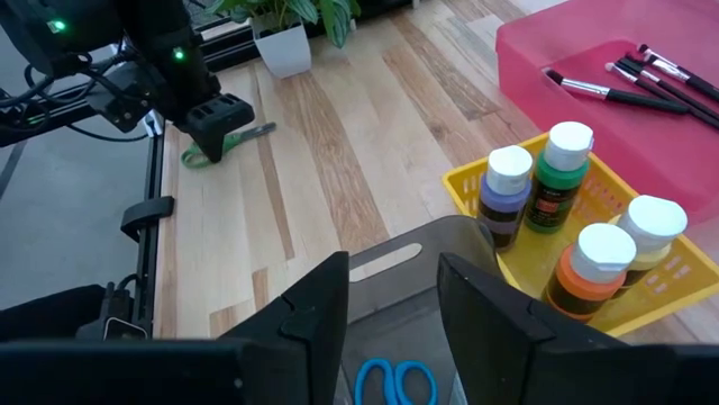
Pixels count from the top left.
1. End effector frame, image vertical: up or down toward the yellow basket seen at <680, 282>?
down
2. How far off is the brush seen at <649, 102> from the fingertips in each gripper direction? Round it.
right 28 cm / up 2 cm / forward 28 cm
3. How should I move, left or right, to get my gripper in line with the yellow basket seen at <680, 282>?
right
4. Tell me how much farther the gripper must advance to line up with the yellow basket seen at <680, 282>. Round it.
about 11 cm
